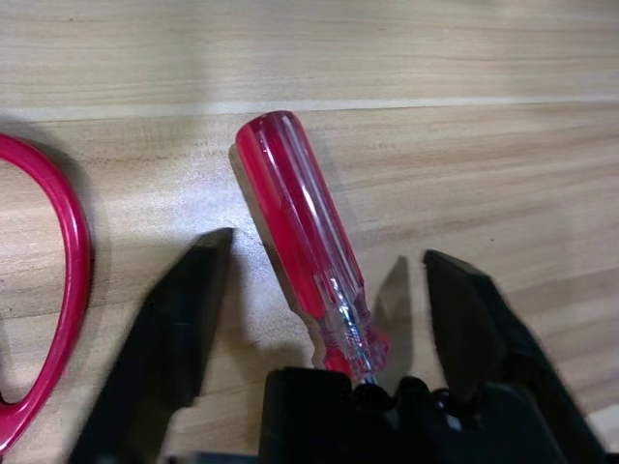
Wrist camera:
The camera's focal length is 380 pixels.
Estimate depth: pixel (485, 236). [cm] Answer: 14.3 centimeters
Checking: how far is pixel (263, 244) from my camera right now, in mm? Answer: 126 millimeters
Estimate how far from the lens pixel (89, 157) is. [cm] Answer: 11.8 centimeters
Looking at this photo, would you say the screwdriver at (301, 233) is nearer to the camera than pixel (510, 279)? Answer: yes
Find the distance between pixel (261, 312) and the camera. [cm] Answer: 12.2 centimeters
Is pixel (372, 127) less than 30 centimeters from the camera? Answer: yes
